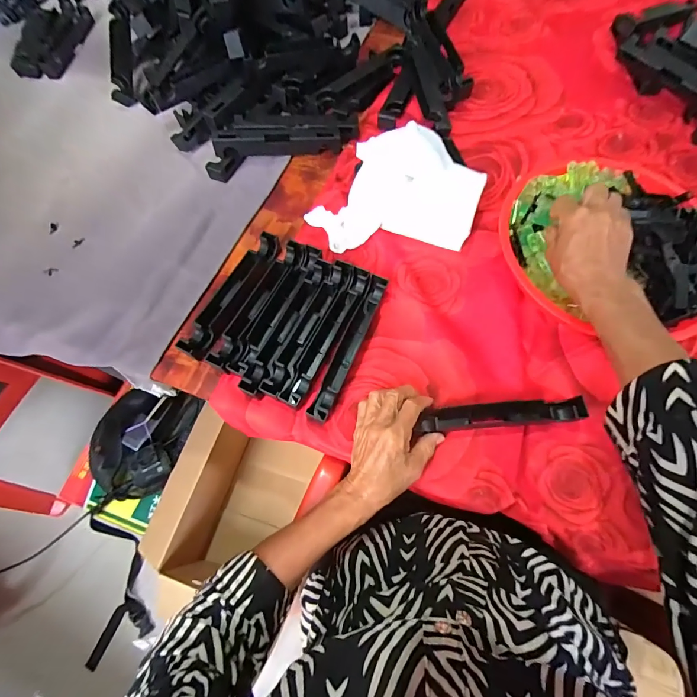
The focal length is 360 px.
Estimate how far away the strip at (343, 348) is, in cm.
44.1
